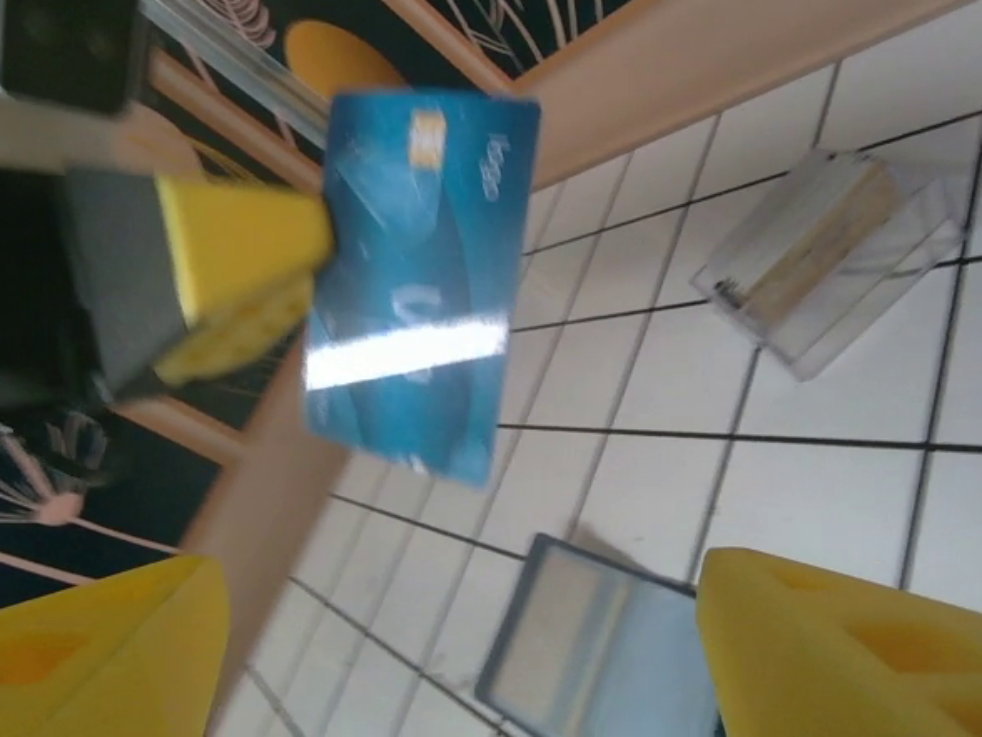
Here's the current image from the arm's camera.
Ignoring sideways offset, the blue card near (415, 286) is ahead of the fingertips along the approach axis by 7.4 cm.
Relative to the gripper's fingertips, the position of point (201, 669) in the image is lower.
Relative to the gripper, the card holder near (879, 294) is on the right.
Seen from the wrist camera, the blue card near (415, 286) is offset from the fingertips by 1.0 cm to the left.
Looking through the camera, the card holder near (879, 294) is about 34.7 cm away.
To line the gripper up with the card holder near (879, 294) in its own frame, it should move 22.6 cm to the right and 6.0 cm down.
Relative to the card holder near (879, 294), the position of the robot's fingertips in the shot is lower.
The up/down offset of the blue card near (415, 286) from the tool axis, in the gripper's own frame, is 1.6 cm up.
